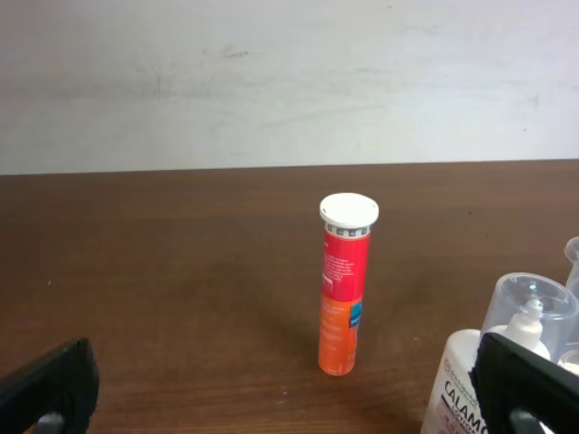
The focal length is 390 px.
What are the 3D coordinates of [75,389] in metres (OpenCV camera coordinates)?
(-0.048, 0.039, 0.086)

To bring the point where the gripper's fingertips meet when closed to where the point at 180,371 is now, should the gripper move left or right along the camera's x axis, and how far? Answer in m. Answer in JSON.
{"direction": "left", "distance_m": 0.083}

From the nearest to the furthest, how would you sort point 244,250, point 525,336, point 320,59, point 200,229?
point 525,336
point 244,250
point 200,229
point 320,59

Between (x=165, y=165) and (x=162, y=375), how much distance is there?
15.97 inches

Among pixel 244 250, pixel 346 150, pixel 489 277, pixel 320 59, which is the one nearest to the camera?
pixel 489 277

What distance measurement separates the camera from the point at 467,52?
56.8cm

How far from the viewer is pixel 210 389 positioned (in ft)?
0.936

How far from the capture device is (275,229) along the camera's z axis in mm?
474

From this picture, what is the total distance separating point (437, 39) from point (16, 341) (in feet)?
2.017

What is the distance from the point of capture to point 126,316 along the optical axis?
1.153 feet

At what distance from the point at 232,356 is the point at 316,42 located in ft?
1.443

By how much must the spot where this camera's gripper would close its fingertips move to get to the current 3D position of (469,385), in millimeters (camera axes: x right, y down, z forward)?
(89, 48, 95)

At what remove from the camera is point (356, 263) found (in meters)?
0.239

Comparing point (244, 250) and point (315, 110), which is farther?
point (315, 110)

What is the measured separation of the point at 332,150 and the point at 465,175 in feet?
0.684

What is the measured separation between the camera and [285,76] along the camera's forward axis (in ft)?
1.881

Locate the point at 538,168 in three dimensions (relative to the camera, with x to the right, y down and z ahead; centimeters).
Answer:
(40.1, -7.9, 62.5)

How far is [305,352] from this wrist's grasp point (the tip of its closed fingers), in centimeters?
23.1

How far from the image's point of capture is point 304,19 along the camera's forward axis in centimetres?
53.8

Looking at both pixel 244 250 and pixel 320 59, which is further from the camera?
pixel 320 59

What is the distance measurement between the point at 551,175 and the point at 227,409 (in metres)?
0.588

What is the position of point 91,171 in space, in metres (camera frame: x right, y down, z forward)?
(-0.321, -0.073, 0.631)

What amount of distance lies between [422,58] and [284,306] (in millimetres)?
428

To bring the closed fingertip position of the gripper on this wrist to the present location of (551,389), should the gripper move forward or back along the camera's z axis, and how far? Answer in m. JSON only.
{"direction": "back", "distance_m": 0.027}

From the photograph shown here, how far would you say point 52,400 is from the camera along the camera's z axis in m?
0.078

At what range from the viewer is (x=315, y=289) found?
37.9 centimetres

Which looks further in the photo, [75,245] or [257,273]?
[75,245]
